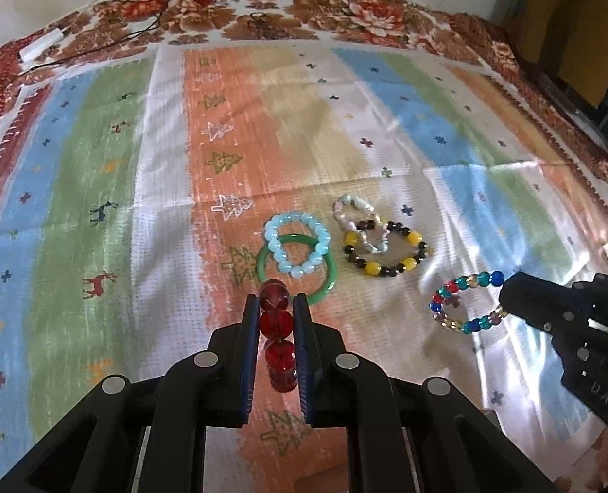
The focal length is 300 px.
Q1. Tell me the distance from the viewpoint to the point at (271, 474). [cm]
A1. That's 17.4 cm.

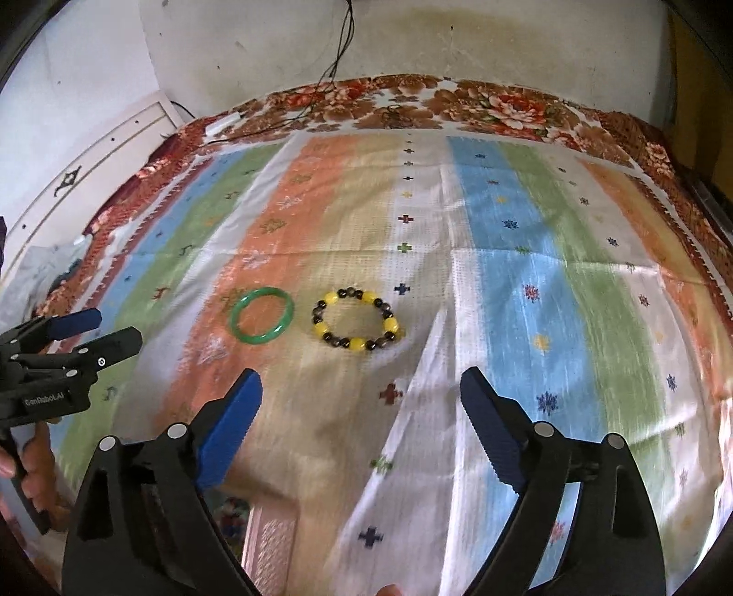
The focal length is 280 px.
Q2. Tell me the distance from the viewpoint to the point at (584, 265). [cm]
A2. That's 27.6 cm.

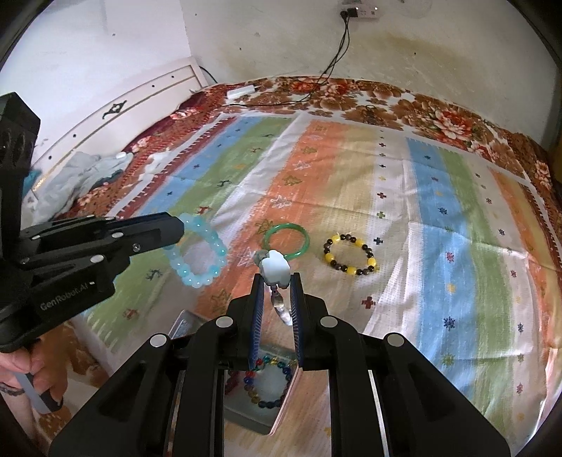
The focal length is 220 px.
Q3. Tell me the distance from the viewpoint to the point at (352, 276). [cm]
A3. That's 29.5 cm.

